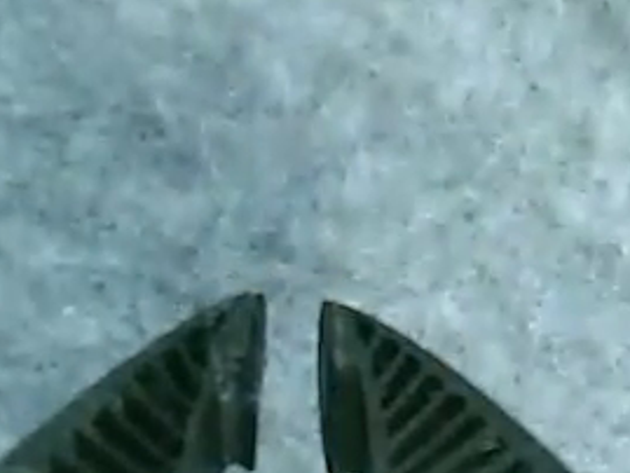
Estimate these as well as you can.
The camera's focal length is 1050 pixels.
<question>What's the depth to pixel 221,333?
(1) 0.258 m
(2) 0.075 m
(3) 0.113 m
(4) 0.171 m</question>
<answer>3</answer>
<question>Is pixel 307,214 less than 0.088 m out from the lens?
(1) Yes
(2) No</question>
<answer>2</answer>
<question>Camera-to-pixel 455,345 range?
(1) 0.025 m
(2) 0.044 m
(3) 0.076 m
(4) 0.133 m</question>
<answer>4</answer>
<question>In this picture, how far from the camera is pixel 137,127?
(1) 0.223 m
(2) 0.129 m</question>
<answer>2</answer>
